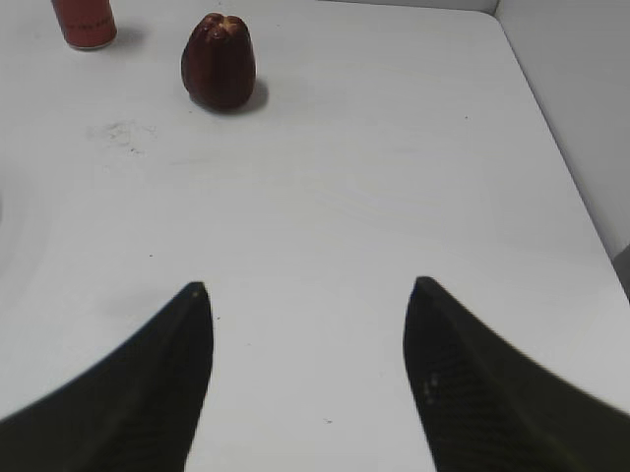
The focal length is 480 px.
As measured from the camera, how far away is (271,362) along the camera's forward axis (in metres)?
0.29

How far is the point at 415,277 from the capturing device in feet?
1.07

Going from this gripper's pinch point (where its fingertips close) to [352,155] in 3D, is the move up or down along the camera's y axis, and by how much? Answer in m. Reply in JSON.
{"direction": "up", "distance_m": 0.077}

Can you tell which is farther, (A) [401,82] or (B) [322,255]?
(A) [401,82]

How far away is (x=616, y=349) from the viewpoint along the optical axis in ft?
0.96

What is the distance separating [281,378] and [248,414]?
0.03 meters

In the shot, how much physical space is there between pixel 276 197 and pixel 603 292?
233mm

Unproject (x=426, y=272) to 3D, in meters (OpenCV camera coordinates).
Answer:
(0.074, 0.037, 0.328)

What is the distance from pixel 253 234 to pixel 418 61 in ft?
0.89

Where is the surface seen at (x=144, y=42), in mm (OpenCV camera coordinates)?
(-177, -179, 497)

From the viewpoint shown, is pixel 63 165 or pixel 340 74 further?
pixel 340 74

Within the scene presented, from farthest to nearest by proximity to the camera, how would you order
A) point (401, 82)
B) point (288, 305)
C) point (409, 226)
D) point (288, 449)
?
point (401, 82)
point (409, 226)
point (288, 305)
point (288, 449)

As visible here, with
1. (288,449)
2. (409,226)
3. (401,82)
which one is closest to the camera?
(288,449)

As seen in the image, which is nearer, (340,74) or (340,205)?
(340,205)

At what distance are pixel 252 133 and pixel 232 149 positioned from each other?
2.6cm

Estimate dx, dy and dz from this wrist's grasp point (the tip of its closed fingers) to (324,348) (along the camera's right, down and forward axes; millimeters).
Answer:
(6, 54, 173)

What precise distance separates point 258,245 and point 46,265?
14.2 centimetres

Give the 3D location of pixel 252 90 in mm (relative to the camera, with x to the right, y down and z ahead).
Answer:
(-59, -115, 438)

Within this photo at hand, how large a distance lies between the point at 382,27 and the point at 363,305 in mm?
352

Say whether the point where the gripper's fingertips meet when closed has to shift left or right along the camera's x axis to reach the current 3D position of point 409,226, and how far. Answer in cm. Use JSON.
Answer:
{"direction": "right", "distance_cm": 6.9}

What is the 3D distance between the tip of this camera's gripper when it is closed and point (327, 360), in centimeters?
18.0

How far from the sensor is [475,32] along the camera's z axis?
53.6cm

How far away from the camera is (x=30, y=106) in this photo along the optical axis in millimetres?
431

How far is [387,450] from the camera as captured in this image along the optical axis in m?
0.26

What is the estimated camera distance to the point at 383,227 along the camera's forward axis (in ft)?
1.15

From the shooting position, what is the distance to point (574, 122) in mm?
402

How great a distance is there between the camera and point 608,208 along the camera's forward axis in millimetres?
355
